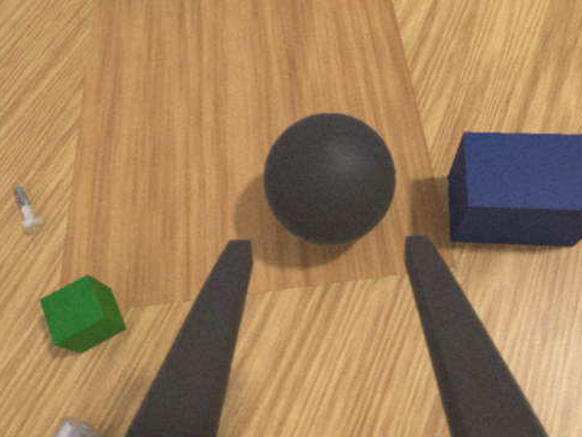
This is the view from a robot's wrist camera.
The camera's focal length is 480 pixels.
Between the cube near x=83, y=315 and the block near x=528, y=188, how far is it? Answer: Approx. 9in
For my depth test, please say which of the ball near x=329, y=179 and the bolt near x=27, y=211 is the farther object. Answer: The bolt
Estimate how far the ball near x=329, y=179 lies from the bolt near x=27, y=211 in the physical scene. Answer: Approx. 7in
